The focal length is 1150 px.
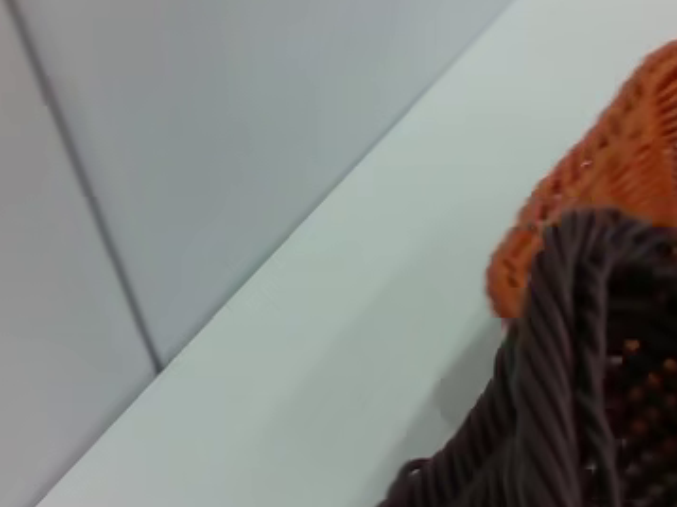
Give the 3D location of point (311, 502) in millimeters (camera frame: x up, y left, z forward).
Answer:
(-110, 12, 507)

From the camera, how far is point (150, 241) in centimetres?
53.9

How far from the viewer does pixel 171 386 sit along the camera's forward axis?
575mm

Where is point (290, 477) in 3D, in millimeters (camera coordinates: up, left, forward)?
(-102, 22, 518)

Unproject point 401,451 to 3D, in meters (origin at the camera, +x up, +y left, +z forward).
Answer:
(-0.089, -0.029, 0.520)

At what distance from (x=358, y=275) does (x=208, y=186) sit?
0.323ft

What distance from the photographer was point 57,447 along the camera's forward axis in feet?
1.791

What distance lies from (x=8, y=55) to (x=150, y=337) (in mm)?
180

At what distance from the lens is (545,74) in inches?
28.15

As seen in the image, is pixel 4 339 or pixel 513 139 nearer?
pixel 4 339

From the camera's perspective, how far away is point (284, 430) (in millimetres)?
539

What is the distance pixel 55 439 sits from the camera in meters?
0.543

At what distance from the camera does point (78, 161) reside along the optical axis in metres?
0.483

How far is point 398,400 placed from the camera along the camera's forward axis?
0.542m

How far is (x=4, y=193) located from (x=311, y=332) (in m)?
0.185

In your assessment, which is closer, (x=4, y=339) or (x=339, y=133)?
(x=4, y=339)

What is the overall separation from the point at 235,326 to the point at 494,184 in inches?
6.53

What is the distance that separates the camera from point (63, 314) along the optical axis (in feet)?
1.684

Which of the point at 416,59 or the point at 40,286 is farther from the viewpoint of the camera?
the point at 416,59

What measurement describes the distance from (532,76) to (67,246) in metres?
0.338

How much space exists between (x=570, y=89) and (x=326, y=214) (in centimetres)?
16.9
